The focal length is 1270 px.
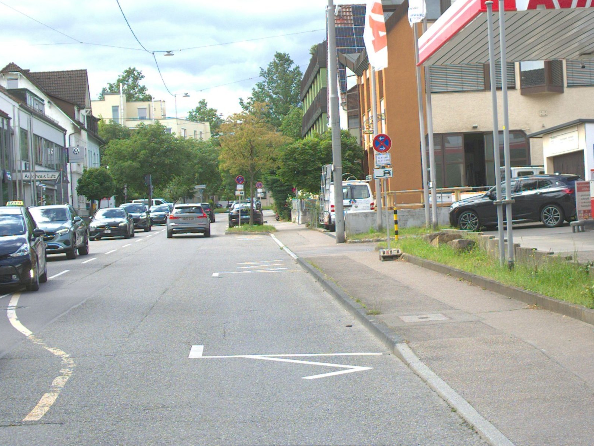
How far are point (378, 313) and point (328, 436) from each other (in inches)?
307

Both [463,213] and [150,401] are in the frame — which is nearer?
[150,401]

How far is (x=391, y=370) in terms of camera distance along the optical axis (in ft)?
38.1

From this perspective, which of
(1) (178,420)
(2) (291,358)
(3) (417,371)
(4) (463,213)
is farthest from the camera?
(4) (463,213)

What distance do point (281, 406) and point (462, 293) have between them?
8.94 m

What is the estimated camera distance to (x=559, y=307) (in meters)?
14.4

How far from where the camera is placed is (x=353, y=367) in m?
11.9

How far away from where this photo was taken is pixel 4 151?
65555mm

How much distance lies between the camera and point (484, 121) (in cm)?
5098

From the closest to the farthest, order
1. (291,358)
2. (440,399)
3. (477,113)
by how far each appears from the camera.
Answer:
(440,399), (291,358), (477,113)

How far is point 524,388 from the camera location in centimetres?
997

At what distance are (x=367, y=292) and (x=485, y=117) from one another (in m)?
32.5

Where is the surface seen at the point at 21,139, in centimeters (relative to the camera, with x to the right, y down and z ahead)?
(-1540, -460, 7124)

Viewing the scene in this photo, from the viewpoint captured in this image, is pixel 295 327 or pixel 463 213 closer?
pixel 295 327

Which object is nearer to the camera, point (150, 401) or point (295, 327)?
point (150, 401)

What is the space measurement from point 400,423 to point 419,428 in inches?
10.9

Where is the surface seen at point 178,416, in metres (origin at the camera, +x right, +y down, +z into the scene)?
(-0.87, 1.40, 9.31)

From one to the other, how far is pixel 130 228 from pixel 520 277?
134ft

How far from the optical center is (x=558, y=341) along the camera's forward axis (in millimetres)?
12086

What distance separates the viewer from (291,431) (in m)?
8.62

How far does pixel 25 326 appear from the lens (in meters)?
16.7

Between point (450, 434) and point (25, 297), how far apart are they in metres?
14.4

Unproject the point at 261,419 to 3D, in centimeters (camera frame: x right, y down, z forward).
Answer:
(-26, 139, 911)
